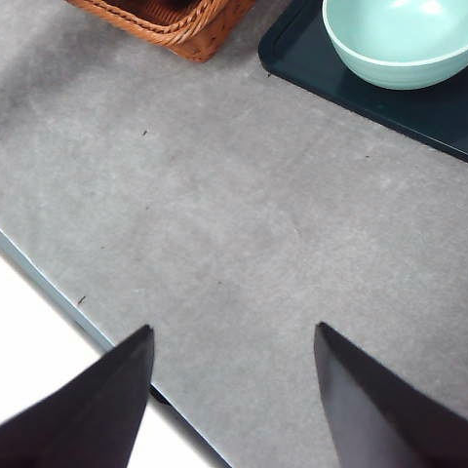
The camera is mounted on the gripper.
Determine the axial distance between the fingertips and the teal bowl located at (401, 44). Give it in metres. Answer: about 0.273 m
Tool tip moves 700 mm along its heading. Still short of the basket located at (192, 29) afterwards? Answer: no
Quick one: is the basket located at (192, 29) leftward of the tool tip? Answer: yes
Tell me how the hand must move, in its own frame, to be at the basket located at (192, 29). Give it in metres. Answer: 0.031 m to the left, then 0.095 m up, then 0.275 m forward
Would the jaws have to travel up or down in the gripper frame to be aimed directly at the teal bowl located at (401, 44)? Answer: up
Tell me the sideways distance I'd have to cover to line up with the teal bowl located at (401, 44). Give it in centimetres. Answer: 13.3 cm to the right
